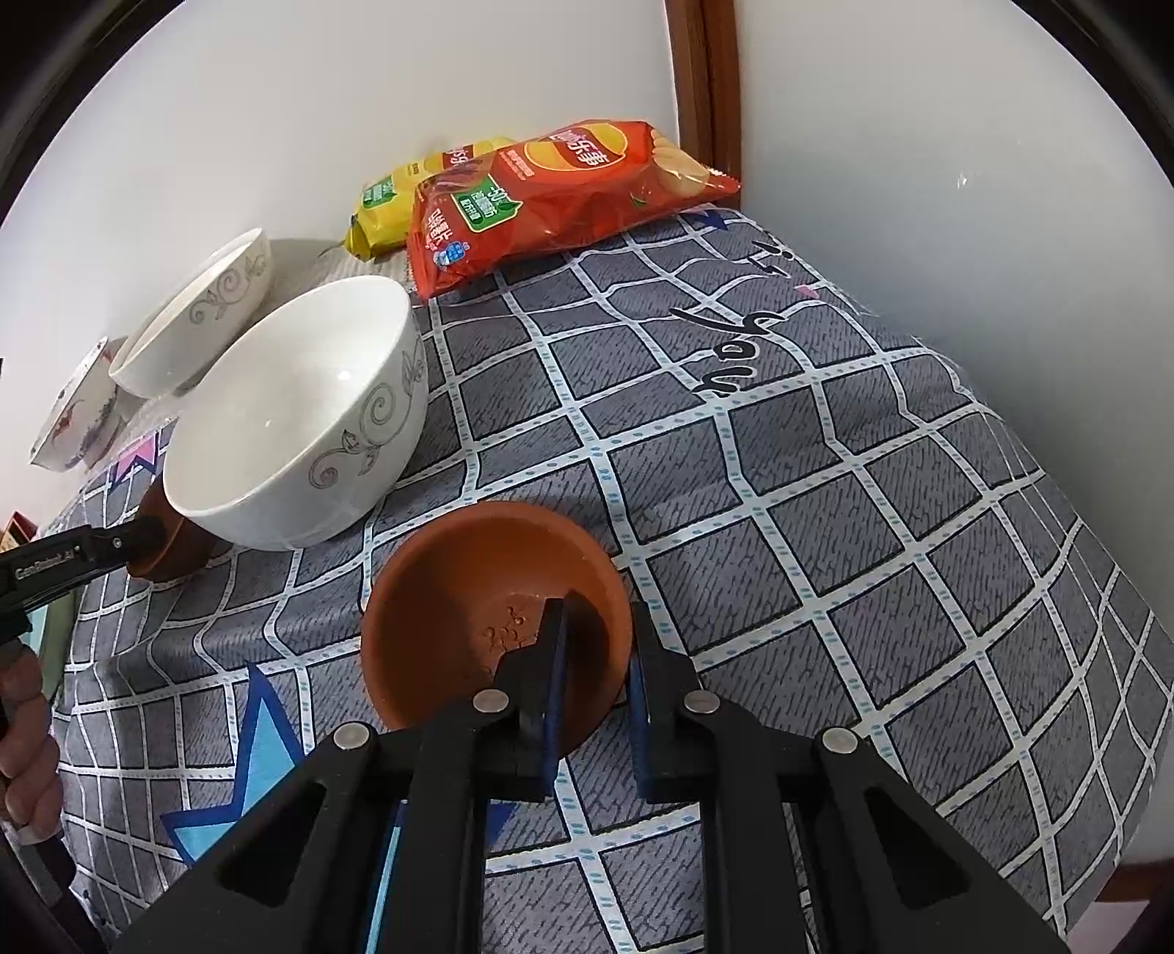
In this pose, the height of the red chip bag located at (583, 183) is 6.6 cm.
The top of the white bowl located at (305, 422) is 5.6 cm above the table.
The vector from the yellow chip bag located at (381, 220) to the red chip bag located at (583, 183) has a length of 16.9 cm.
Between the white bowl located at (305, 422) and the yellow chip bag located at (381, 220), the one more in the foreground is the white bowl.
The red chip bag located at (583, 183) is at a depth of 20.3 cm.
